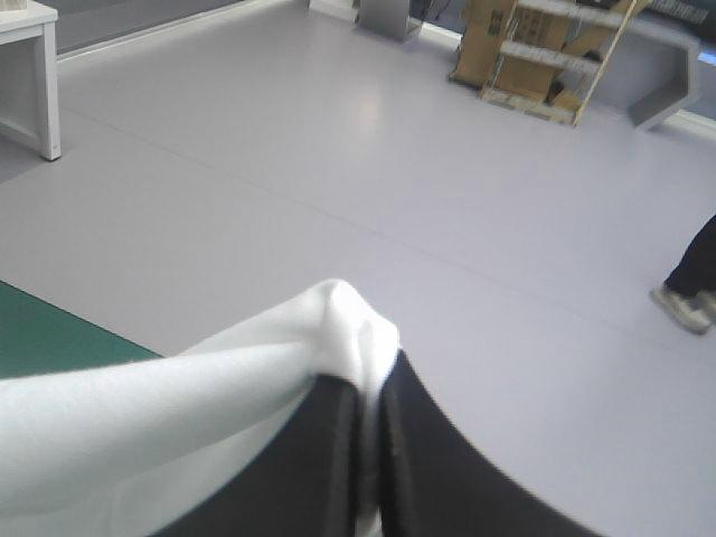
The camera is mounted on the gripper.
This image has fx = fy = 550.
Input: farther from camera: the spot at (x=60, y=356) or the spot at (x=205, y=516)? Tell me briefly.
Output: Looks like the spot at (x=60, y=356).
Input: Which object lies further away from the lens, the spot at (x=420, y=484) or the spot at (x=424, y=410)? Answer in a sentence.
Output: The spot at (x=424, y=410) is further.
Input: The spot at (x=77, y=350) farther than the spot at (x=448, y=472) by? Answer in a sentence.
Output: The spot at (x=77, y=350) is 23.0 inches farther back.
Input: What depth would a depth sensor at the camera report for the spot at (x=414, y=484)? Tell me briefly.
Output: Somewhere near 2.7 inches.
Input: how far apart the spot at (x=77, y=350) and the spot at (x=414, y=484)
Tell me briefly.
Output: Around 26.9 inches.
